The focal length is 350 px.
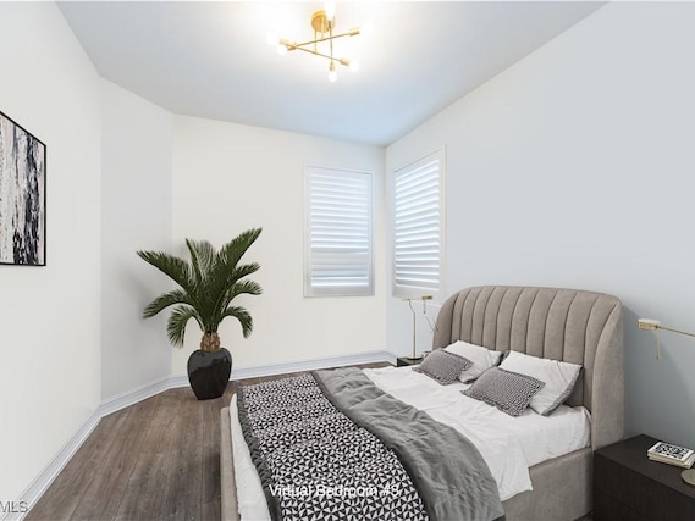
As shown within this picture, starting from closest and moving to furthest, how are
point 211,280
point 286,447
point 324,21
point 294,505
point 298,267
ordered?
point 294,505
point 286,447
point 324,21
point 211,280
point 298,267

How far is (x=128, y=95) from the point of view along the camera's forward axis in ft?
10.8

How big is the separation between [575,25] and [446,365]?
2567 millimetres

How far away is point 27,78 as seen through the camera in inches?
74.8

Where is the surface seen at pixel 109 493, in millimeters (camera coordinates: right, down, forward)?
(-1408, 1376, 2000)

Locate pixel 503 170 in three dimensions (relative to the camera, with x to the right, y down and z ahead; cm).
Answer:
(134, -78, 308)

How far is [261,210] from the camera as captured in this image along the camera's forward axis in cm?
424

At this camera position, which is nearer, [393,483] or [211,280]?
[393,483]

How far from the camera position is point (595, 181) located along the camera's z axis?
240 centimetres

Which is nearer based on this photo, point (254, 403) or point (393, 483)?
point (393, 483)

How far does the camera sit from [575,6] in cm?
231

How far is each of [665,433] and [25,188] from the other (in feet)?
12.7

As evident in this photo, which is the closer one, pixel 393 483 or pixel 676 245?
pixel 393 483

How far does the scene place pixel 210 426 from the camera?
9.46ft

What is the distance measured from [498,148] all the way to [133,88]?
343 centimetres

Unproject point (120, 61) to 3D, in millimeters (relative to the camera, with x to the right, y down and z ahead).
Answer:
(-1871, -1635, 2790)

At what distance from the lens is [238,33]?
2.45 meters

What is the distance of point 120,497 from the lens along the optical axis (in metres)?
1.97

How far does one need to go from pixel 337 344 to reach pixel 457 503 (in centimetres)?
330

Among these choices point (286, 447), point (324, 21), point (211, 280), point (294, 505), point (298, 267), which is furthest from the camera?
point (298, 267)

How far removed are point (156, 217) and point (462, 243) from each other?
316cm

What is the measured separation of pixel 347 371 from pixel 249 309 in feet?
6.34

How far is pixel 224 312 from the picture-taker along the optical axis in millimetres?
3525
